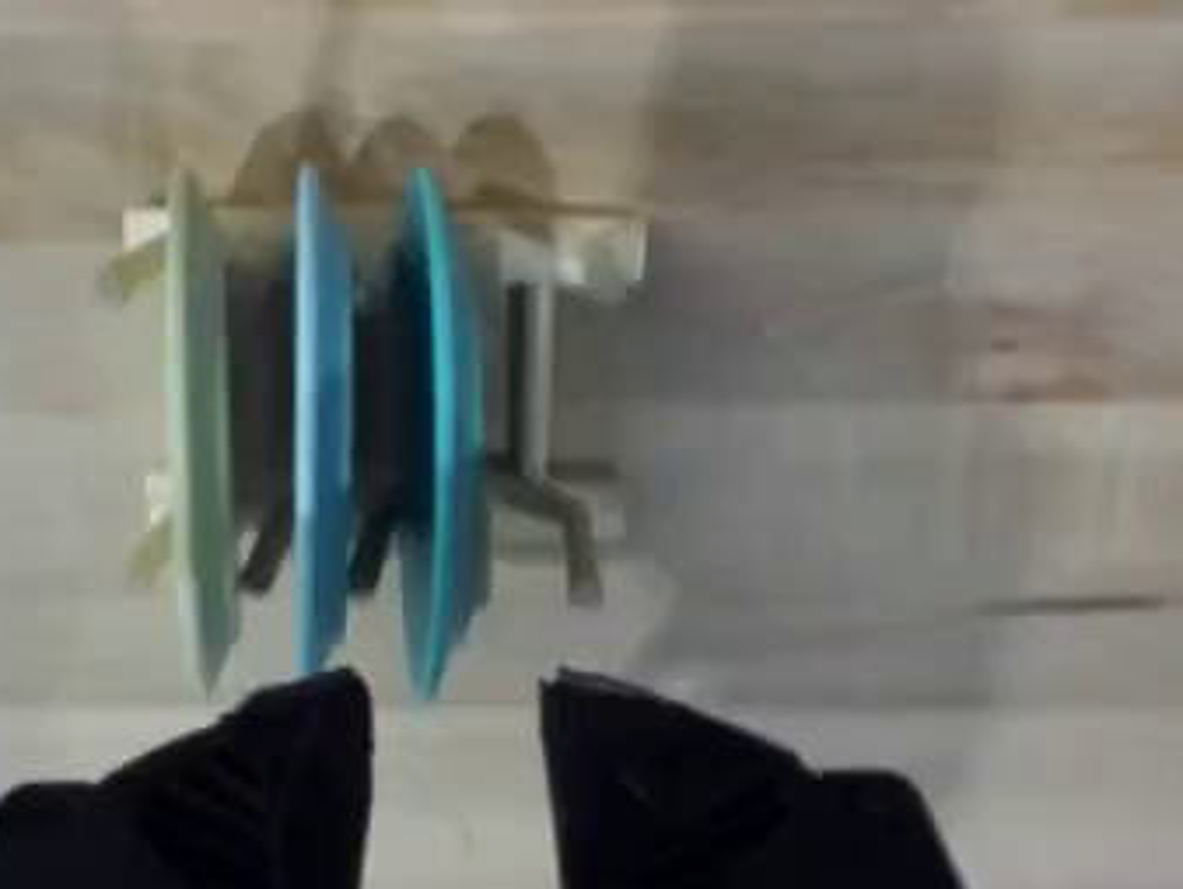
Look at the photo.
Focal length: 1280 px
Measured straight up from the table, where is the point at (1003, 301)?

Its height is 0.000 m.

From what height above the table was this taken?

The camera is at 0.333 m.

